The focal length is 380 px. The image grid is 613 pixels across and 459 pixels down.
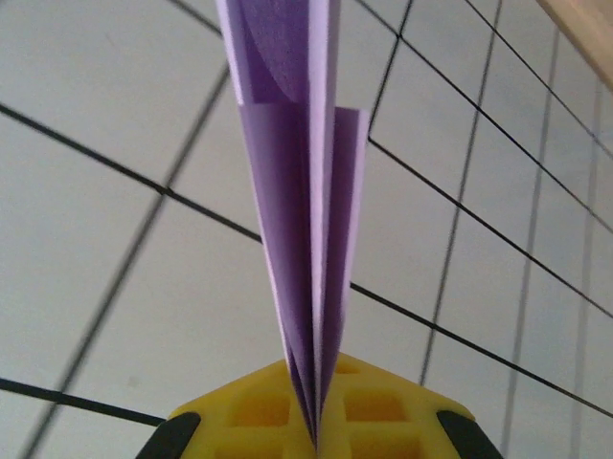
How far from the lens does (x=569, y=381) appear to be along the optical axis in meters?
0.347

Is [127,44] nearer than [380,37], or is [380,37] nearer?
[127,44]

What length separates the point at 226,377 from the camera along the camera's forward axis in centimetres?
19.0

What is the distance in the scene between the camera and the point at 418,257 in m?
0.270

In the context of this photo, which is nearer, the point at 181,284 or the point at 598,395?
the point at 181,284

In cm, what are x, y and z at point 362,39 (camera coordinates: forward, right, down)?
(27.4, 4.1, -14.1)

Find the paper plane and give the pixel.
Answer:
[302, 191]

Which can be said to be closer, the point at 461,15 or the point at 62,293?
the point at 62,293

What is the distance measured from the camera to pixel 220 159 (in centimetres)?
20.5

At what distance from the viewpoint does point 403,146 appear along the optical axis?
27.9 cm

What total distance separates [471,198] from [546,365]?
16.6cm

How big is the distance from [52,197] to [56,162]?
1.6 cm

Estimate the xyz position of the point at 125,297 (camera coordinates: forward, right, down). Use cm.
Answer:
(17.2, -8.3, 2.9)

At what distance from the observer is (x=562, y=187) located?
393 millimetres

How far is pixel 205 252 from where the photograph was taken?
0.194 m

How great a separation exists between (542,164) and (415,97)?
179mm

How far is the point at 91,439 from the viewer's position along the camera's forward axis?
158mm

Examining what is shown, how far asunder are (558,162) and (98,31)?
1.400 feet
